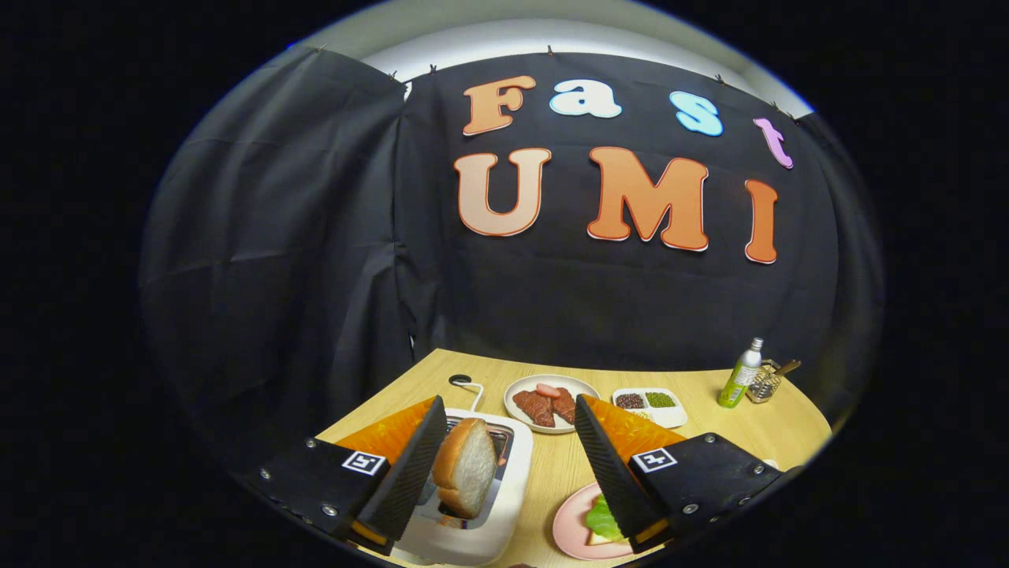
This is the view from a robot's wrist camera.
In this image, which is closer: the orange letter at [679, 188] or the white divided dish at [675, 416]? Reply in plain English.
The white divided dish is the nearer one.
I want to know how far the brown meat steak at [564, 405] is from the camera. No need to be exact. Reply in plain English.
The camera is 0.48 m from the brown meat steak at [564, 405].
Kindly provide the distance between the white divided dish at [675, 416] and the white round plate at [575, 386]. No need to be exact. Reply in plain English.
Roughly 0.26 m.
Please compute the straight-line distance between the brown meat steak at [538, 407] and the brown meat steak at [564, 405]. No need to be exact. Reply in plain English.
Just about 0.06 m.
